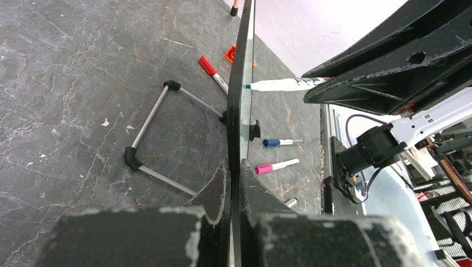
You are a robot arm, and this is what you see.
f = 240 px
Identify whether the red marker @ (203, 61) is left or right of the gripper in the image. The answer is left.
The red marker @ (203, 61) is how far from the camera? It's 43.1 cm away.
